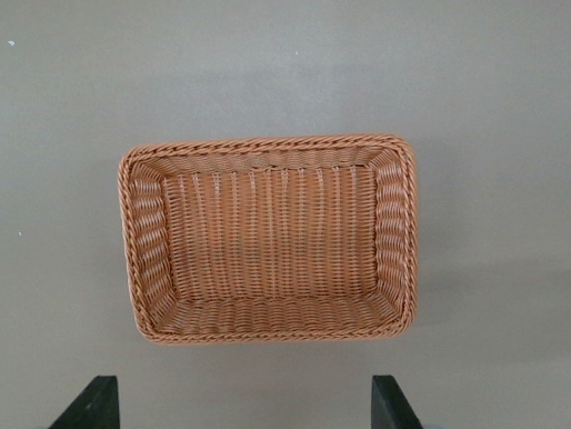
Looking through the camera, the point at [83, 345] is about 59 cm away.
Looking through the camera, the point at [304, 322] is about 54 cm away.
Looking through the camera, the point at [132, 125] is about 54 cm away.
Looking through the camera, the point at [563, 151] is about 55 cm away.
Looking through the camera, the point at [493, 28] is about 53 cm away.
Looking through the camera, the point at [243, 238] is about 56 cm away.
